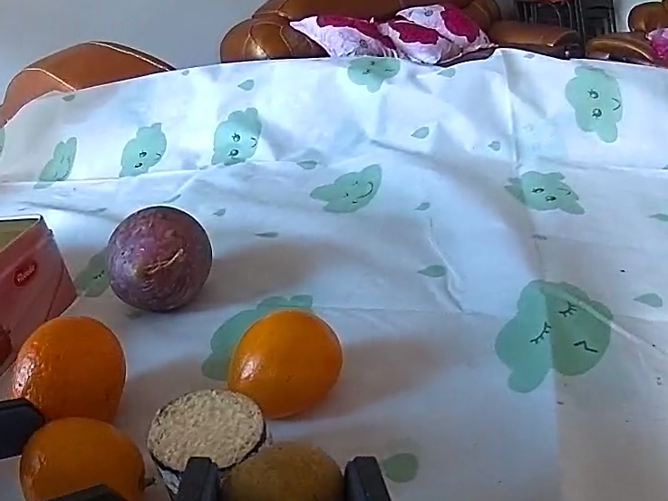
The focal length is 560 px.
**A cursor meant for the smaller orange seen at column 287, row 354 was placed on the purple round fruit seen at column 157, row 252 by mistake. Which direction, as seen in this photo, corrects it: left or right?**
right

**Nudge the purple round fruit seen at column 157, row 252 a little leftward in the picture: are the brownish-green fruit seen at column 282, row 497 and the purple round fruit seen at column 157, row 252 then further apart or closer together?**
further apart

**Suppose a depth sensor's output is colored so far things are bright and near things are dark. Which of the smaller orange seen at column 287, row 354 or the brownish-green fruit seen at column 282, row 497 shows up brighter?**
the smaller orange

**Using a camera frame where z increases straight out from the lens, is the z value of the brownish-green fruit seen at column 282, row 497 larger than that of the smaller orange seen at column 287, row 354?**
no

